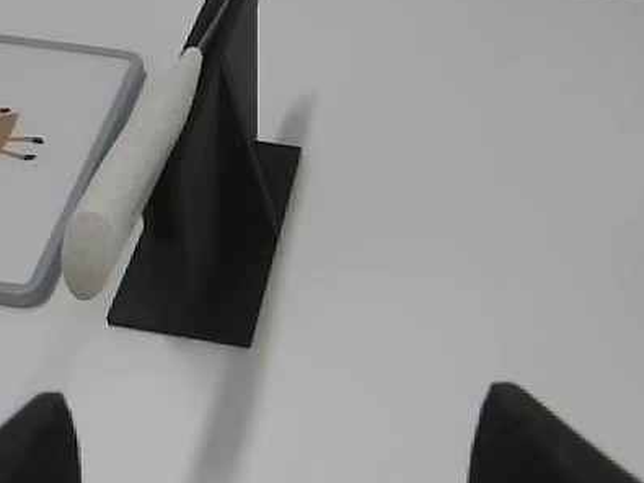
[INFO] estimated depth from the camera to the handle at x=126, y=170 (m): 0.286
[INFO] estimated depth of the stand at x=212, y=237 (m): 0.418
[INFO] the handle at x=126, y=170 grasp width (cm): 2.1
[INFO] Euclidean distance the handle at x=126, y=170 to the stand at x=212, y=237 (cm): 13.4
